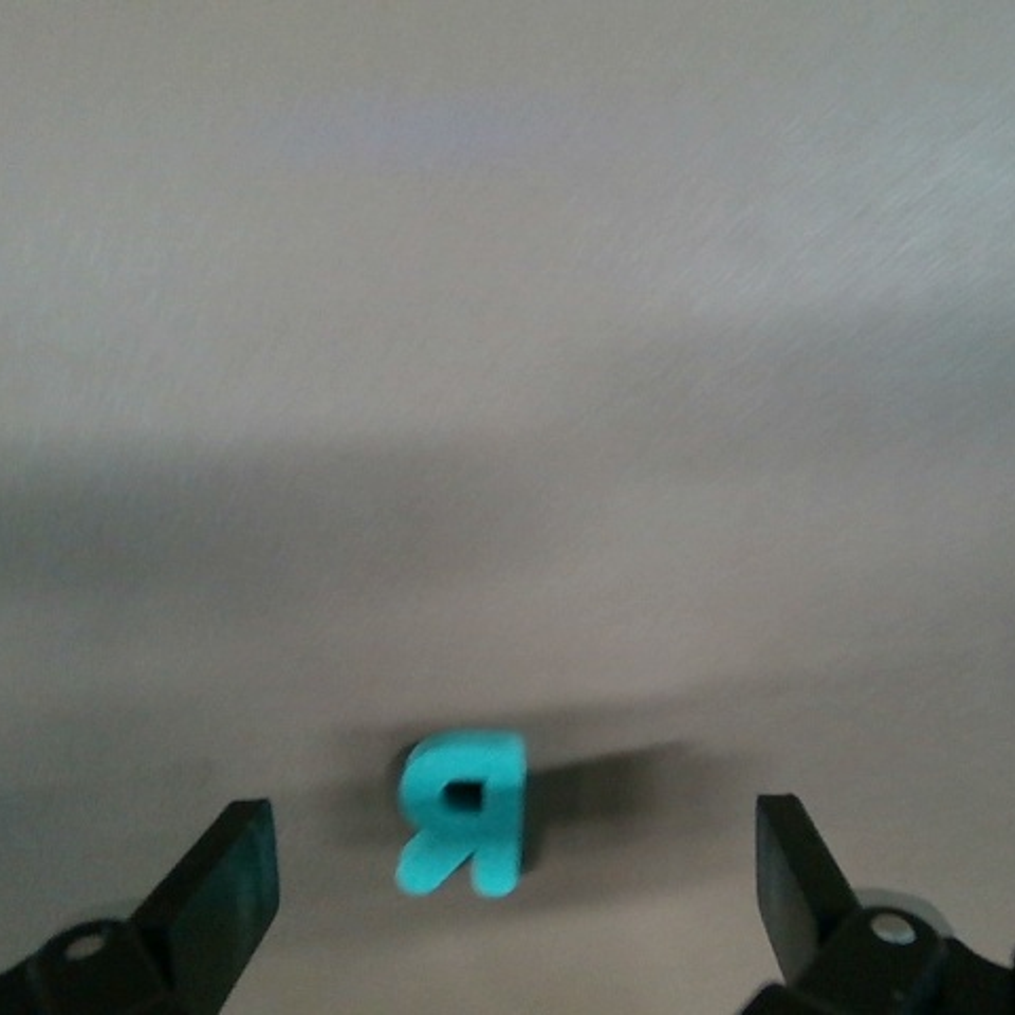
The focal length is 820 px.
The scene depth at the blue letter at (462, 791) is 17.3 cm.
Edge to edge, the blue letter at (462, 791) spans 2.5 cm.
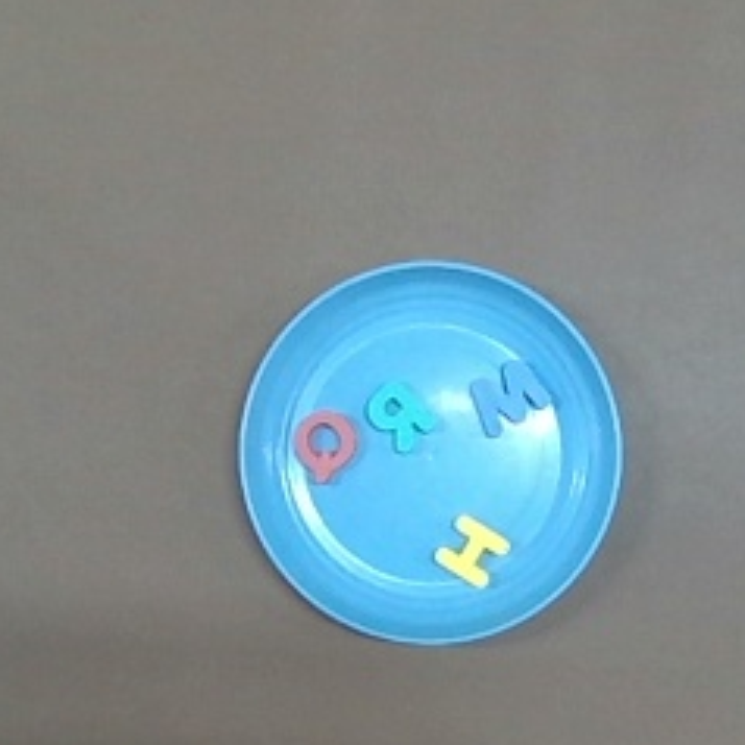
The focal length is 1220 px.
The scene depth at the blue plate at (430, 439) is 63.9 cm.
Edge to edge, the blue plate at (430, 439) spans 19.7 cm.
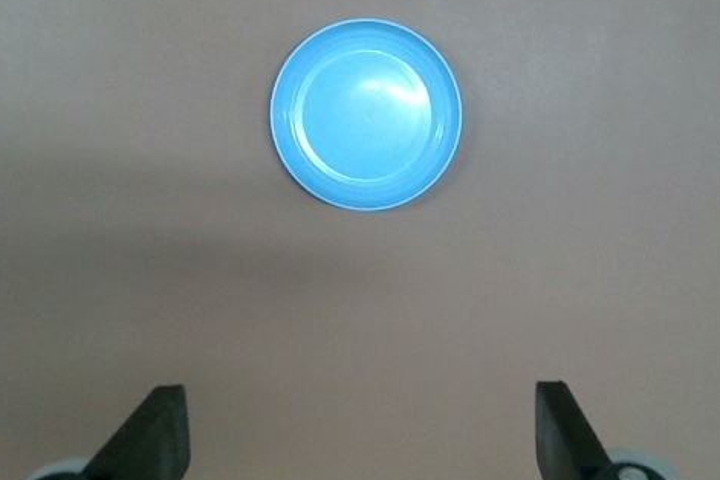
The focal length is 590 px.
The scene depth at the blue plate at (366, 120) is 62.5 cm.
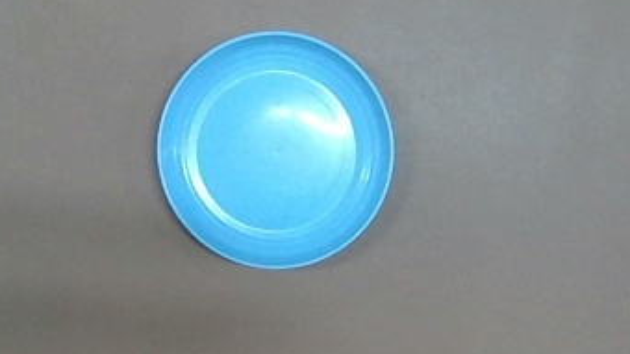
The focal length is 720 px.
The scene depth at the blue plate at (275, 136) is 61.1 cm.
